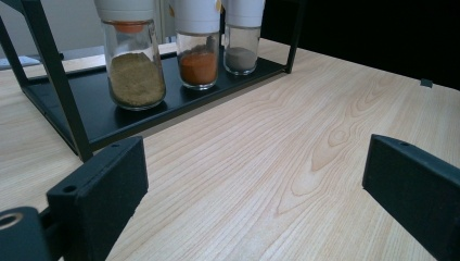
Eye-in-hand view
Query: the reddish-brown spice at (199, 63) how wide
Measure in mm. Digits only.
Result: 53
